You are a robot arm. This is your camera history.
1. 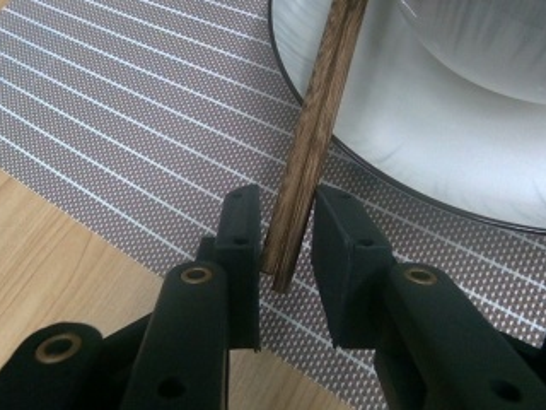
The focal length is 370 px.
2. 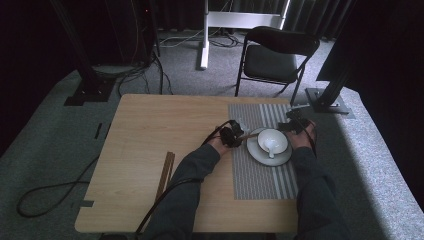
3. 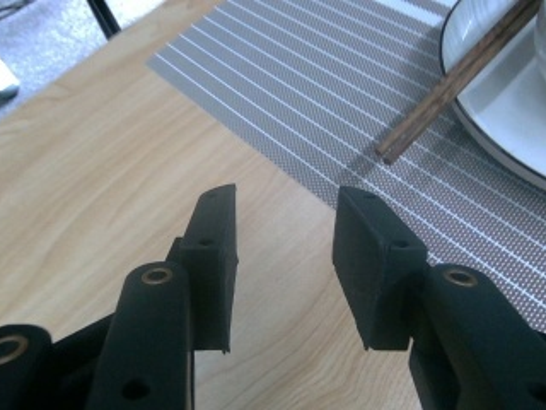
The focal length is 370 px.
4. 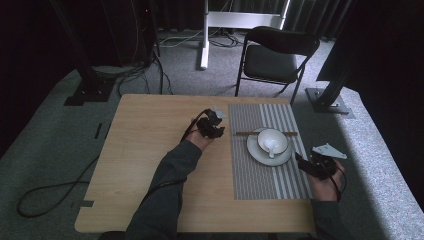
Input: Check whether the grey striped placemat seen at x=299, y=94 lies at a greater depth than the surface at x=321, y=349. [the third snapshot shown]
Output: yes
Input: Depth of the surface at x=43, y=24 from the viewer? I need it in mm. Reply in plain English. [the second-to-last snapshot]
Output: The camera is 1331 mm from the surface at x=43, y=24.
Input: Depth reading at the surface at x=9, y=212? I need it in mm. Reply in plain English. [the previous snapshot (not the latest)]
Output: It's about 228 mm away.
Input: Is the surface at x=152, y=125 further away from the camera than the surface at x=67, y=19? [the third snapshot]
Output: no
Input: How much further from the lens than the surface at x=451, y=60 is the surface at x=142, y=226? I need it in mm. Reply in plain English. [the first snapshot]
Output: by 34 mm
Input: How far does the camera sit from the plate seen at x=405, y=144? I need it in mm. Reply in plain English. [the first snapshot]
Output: Roughly 135 mm from the viewpoint.
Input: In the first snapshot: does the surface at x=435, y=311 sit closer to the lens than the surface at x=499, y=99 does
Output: yes
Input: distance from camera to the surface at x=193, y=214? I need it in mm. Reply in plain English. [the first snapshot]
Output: 144 mm, roughly.
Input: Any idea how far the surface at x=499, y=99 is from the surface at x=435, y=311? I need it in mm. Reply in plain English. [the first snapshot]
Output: About 106 mm apart.
